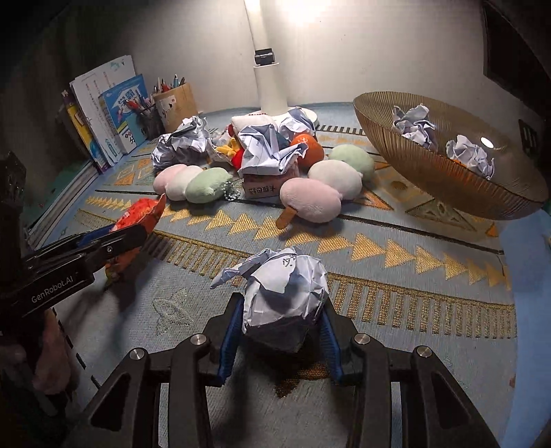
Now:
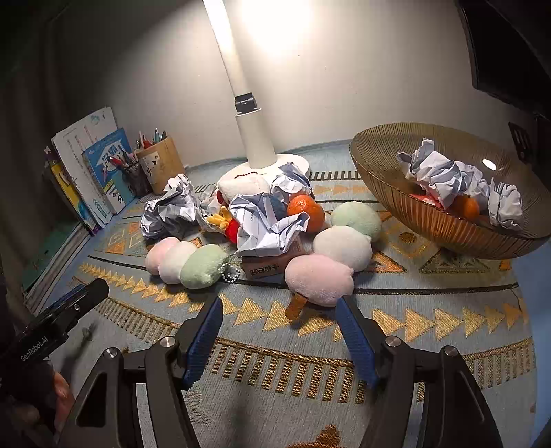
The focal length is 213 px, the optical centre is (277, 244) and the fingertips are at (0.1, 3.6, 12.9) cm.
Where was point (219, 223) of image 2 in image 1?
[227, 151]
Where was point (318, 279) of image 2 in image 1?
[309, 194]
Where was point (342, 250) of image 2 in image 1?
[334, 176]
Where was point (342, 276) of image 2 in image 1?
[331, 195]
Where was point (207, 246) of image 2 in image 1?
[214, 168]
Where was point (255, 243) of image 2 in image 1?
[257, 163]
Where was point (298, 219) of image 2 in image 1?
[298, 147]
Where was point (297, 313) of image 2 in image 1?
[286, 223]
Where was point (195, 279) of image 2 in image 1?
[199, 191]
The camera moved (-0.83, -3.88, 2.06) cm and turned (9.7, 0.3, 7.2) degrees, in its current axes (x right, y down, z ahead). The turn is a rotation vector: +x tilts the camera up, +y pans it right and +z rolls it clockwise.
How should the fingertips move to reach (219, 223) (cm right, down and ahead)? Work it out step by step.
Same point in image 1: (227, 151)
Lens distortion: too large to triangulate
Depth ≈ 23.2 cm
Right of the camera ≈ -6.5 cm
Down from the camera ≈ -2.3 cm
Offset = (right, down, depth) - fingertips = (-6.5, -2.3, 23.2) - (0.1, 3.6, 12.9) = (-6.6, -5.9, 10.3) cm
If I closed now, would that point be between the fingertips? no
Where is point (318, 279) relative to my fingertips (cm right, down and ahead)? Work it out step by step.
Same point in image 1: (309, 194)
Lens distortion: small
Without the rotation = (309, 194) rotated by (-9.7, -0.3, -7.2) degrees = (303, 227)
Shift in y = 227 - 279 = -52 px
Pixels from centre = 227 - 244 = -17 px
Depth = (focal length × move down - pixels from centre × move ahead) / shift = (213 × (-3.88) - (-17) × 2.06) / (-52) = (-826.44 - (-35.02)) / (-52) = -791.42 / (-52) = 15.2 cm
Right of the camera = (x - centre x) × depth / focal length = (318 - 277) × 15.2 / 213 = 2.9 cm
Down from the camera = (y - centre y) × depth / focal length = (279 - 244) × 15.2 / 213 = 2.5 cm
Offset = (right, down, depth) - fingertips = (2.9, 2.5, 15.2) - (0.1, 3.6, 12.9) = (2.8, -1.1, 2.3) cm
If I closed now, would that point be between the fingertips? no
